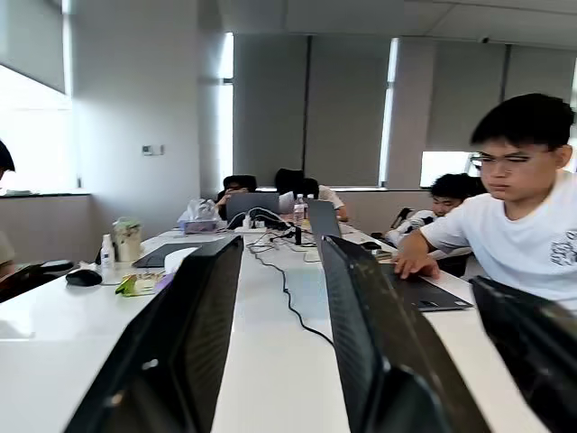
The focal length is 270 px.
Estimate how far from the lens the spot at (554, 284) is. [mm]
650
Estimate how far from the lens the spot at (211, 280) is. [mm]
67
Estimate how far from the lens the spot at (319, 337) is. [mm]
473
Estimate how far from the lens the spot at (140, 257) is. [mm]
980
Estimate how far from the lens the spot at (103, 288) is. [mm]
712
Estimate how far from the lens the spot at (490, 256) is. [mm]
788
